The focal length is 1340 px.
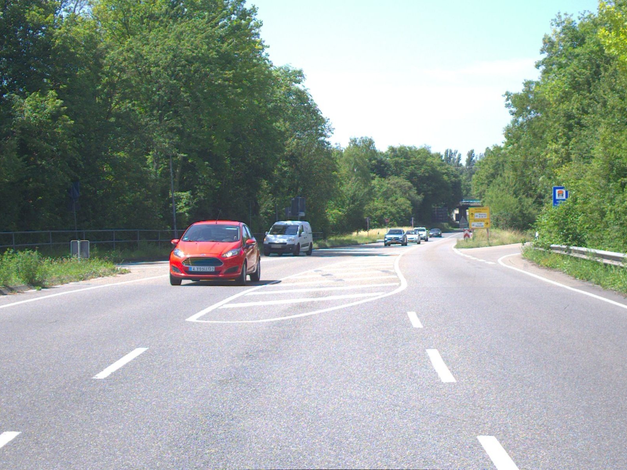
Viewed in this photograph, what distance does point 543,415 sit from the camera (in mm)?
10111

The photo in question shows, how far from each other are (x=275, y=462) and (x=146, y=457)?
83 centimetres

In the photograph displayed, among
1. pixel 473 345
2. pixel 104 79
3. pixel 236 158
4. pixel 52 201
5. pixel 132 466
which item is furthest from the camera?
pixel 236 158

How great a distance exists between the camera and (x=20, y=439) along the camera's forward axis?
895cm

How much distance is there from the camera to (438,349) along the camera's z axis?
15086mm

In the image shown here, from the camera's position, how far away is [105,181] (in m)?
60.1

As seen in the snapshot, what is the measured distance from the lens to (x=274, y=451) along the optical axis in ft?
28.2

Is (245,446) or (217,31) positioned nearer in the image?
(245,446)

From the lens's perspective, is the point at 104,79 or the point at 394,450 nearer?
the point at 394,450

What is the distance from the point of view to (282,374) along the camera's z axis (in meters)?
12.6

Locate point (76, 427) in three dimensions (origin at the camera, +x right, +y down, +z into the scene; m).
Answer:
(-1.65, 1.33, 9.37)

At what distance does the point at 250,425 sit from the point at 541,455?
2.22 metres

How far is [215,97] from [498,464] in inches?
2370

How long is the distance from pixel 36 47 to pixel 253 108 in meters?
17.6

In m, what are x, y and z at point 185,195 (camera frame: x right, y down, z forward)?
(-6.74, -2.06, 70.97)

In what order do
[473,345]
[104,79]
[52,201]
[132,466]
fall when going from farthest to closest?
1. [104,79]
2. [52,201]
3. [473,345]
4. [132,466]

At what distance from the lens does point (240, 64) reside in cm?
6996

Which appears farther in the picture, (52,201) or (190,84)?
(190,84)

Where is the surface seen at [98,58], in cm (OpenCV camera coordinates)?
(-931, -761, 5827)

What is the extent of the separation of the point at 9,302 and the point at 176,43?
143ft

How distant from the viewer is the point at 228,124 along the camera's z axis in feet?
242

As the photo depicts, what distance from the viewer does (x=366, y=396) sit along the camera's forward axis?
11125mm

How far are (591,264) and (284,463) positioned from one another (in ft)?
86.4
